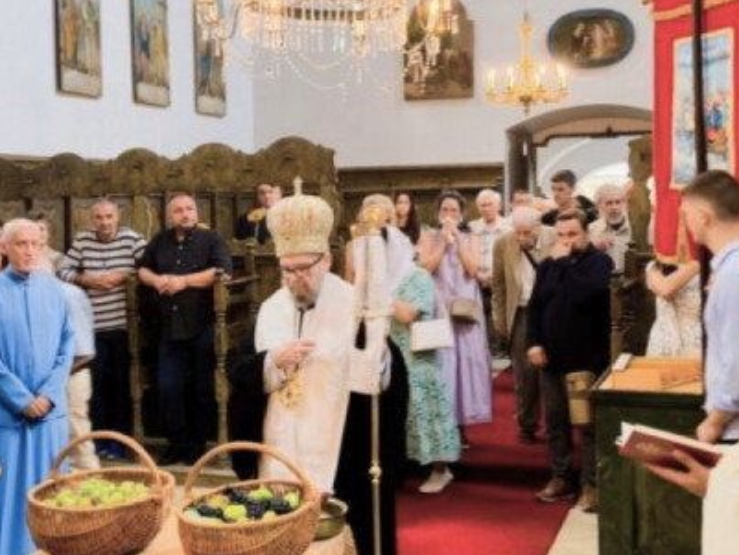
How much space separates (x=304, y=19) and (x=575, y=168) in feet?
42.0

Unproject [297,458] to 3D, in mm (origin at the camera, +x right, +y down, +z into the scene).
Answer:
(-247, 612, 3806)

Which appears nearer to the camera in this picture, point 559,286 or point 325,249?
point 325,249

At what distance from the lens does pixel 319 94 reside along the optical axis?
46.4 ft

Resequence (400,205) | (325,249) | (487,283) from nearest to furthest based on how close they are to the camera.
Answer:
(325,249) → (487,283) → (400,205)

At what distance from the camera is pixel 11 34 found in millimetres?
9159

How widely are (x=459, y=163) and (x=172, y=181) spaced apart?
19.0ft

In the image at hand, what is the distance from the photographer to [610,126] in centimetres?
1605

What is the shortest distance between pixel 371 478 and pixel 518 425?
165 inches

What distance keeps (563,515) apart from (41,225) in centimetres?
337

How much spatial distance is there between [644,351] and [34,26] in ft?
18.9

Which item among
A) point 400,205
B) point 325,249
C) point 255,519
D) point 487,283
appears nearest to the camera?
point 255,519

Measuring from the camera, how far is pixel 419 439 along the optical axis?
7.01m

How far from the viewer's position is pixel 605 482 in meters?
5.11

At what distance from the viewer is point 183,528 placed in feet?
9.17

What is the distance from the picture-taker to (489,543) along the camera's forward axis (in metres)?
6.03

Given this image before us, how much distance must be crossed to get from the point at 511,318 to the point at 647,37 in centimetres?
639

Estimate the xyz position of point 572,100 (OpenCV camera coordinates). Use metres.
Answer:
(2.37, -2.09, 13.42)

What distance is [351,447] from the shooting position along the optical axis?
393 cm

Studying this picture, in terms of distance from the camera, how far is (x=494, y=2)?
13.5 metres

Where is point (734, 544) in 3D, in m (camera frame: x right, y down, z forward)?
(0.69, 0.51, 2.23)
